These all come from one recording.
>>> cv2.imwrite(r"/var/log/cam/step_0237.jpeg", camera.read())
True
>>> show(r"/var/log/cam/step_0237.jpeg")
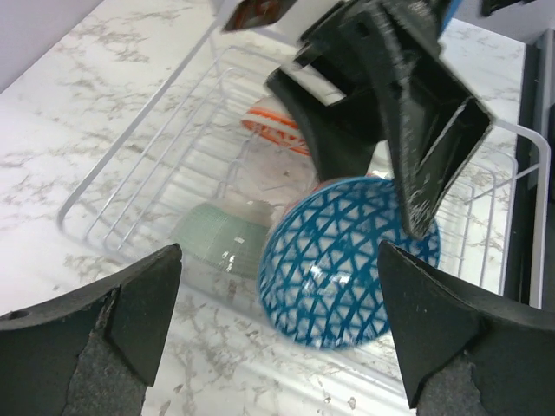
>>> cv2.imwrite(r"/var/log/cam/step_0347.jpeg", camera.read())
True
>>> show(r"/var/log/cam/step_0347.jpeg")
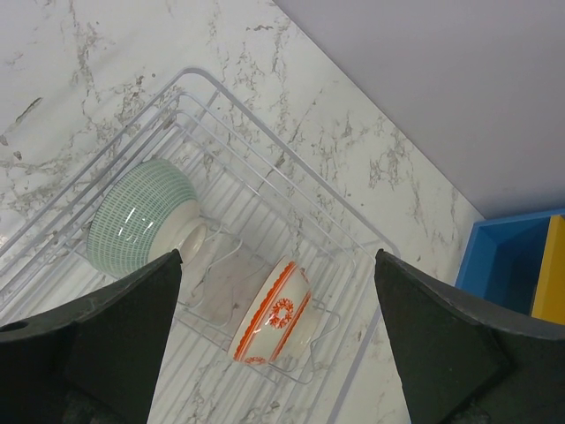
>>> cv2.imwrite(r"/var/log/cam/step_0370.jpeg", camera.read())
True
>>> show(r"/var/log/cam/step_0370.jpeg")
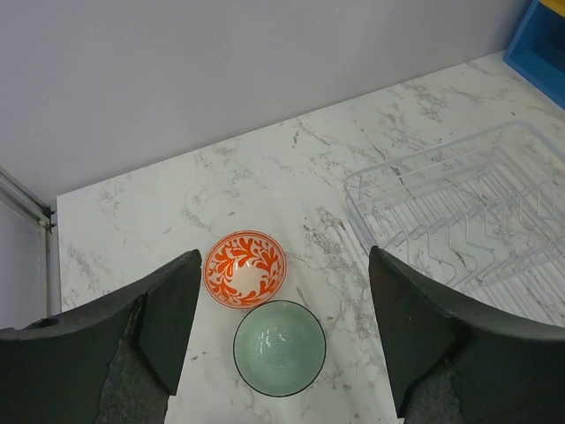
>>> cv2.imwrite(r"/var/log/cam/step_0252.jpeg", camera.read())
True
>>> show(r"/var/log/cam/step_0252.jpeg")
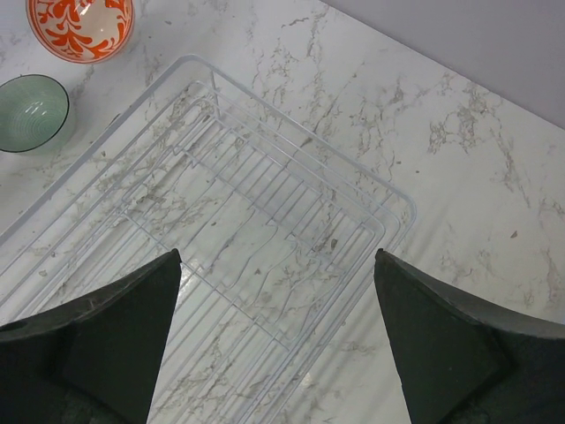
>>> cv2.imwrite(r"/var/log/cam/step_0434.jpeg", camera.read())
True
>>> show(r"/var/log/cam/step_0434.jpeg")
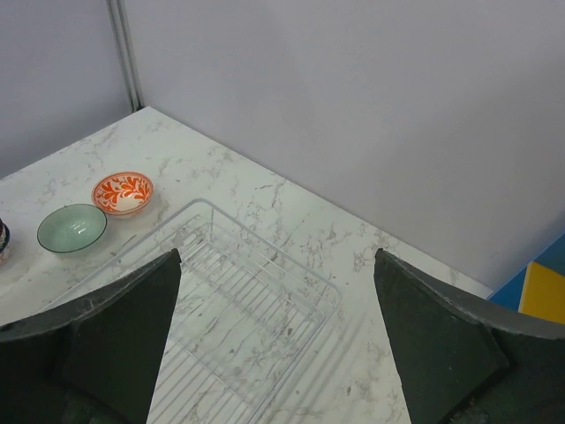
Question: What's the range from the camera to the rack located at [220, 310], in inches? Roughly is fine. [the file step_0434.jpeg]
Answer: roughly 24 inches

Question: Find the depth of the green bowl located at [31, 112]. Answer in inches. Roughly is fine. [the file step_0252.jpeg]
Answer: roughly 19 inches

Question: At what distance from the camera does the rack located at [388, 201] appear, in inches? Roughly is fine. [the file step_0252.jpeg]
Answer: roughly 18 inches

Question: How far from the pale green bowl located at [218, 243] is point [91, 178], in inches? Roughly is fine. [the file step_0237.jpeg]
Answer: roughly 5 inches

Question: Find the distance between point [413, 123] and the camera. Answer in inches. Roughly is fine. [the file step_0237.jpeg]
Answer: roughly 7 inches

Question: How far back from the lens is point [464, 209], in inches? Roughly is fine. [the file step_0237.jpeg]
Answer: roughly 18 inches

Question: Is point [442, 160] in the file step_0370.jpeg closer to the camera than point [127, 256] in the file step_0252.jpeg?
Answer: no

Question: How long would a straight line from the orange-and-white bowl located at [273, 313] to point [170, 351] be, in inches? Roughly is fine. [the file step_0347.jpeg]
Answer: roughly 6 inches

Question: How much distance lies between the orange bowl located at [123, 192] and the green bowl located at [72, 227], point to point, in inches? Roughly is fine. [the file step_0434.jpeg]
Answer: roughly 5 inches

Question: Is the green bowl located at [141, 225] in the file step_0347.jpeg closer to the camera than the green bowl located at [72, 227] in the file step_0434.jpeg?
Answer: yes

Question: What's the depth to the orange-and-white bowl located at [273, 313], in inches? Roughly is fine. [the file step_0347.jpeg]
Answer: roughly 12 inches

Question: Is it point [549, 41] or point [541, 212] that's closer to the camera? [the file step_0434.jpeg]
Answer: point [549, 41]

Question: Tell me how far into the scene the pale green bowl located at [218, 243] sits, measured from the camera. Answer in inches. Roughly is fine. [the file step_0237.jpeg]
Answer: roughly 11 inches

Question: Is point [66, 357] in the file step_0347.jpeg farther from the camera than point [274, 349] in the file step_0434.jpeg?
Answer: no

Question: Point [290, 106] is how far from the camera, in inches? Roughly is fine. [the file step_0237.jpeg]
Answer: roughly 9 inches

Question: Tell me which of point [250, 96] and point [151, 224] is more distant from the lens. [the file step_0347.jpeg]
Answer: point [250, 96]

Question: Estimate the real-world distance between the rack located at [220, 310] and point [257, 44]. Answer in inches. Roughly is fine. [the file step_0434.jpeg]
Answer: roughly 20 inches

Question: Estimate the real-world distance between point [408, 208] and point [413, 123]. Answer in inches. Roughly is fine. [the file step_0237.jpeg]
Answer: roughly 2 inches

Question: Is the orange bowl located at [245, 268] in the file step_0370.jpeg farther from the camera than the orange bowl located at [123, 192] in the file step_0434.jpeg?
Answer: no

